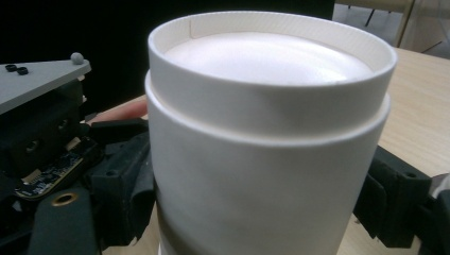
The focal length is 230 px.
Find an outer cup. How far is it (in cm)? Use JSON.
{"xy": [255, 159], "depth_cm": 4.7}
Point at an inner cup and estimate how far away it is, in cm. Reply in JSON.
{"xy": [271, 52], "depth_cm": 7.7}
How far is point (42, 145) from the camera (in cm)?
11.8
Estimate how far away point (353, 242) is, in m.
0.195
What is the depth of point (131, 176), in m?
0.068
